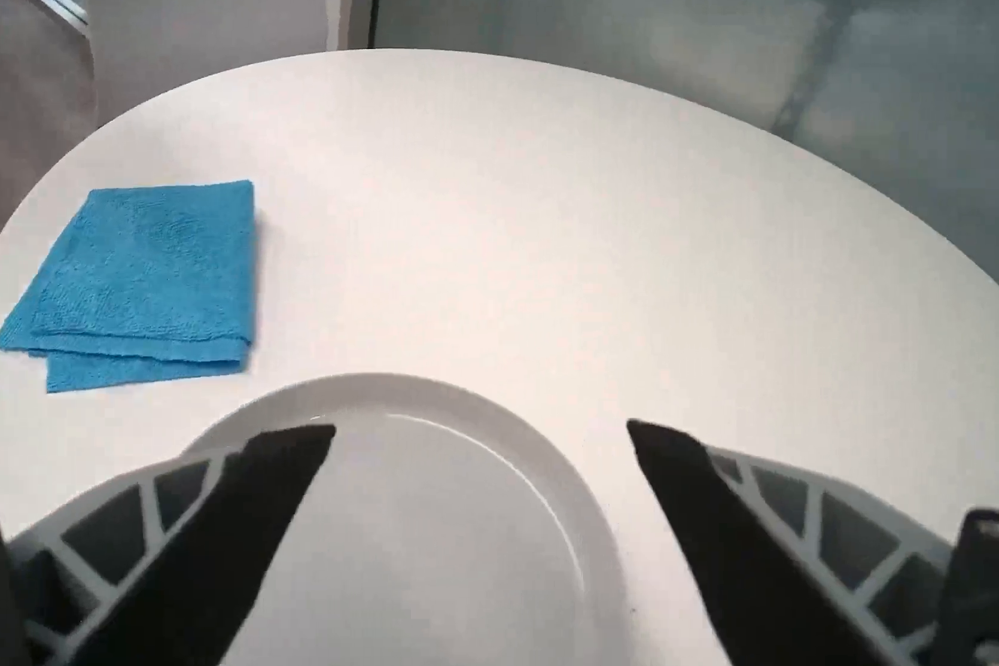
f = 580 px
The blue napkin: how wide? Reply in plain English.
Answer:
Maybe 0.126 m.
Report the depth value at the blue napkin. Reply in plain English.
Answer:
0.307 m or so.
